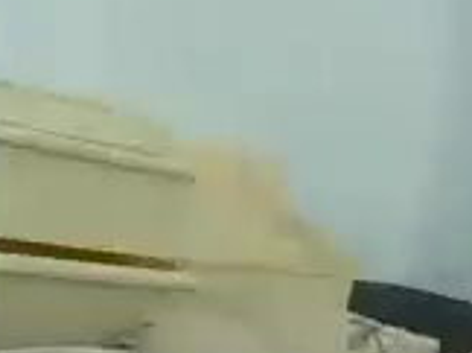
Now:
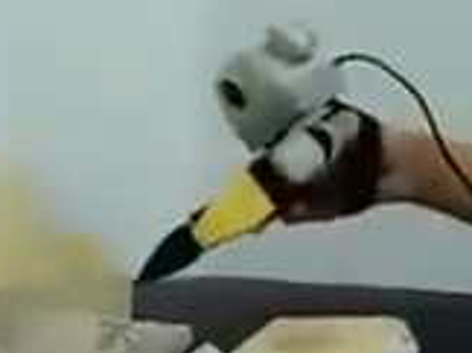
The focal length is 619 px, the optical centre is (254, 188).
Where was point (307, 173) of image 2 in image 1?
moved
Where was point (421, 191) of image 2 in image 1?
moved
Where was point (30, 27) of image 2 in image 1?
[281, 10]
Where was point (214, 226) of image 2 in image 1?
moved
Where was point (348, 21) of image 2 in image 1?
out of view
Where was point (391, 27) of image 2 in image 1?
out of view
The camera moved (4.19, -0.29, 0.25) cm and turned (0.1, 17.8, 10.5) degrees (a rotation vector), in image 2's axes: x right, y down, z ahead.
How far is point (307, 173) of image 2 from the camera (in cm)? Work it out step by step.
Same point in image 1: it moved, so can't triangulate
Depth ≈ 36.6 cm
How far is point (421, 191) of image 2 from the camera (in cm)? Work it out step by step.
Same point in image 1: it moved, so can't triangulate
Depth ≈ 42.9 cm
